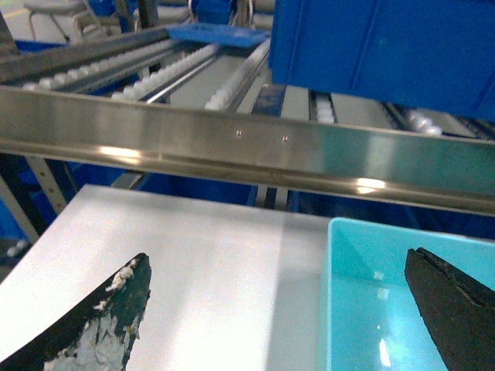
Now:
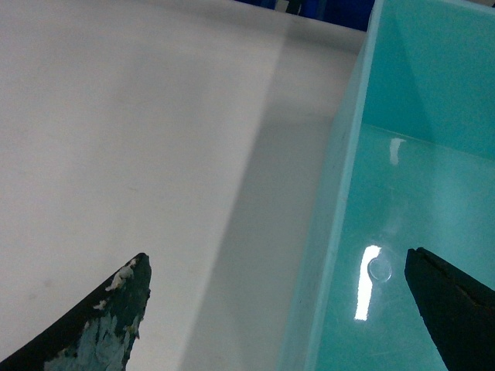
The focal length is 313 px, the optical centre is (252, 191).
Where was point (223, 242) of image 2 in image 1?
[267, 361]
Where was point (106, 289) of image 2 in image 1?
on the gripper
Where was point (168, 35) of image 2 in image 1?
[215, 232]
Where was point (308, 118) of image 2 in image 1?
[305, 276]
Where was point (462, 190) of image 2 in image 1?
[404, 312]
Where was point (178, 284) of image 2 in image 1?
out of view
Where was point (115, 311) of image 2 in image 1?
on the gripper
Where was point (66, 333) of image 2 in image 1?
on the gripper
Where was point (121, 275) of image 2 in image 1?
on the gripper
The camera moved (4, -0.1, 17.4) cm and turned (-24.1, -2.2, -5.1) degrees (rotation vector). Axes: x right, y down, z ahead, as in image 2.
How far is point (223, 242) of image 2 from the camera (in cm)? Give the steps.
In image 1: (267, 361)
Lens distortion: small
Without the rotation = (267, 361) rotated by (24.1, 2.2, 5.1) degrees = (269, 216)
Shift in x = 269 - 223 = 46 px
Pixels from centre = 269 - 252 = 17 px
Depth = (focal length * move right - pixels from centre * move ahead) / shift = (313 * 4 - 17 * 17.4) / 46 = (1252 - 295.8) / 46 = 956.2 / 46 = 20.8 cm
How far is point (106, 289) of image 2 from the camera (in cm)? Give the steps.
In image 1: it moves with the camera, so can't triangulate
Depth: about 7.8 cm
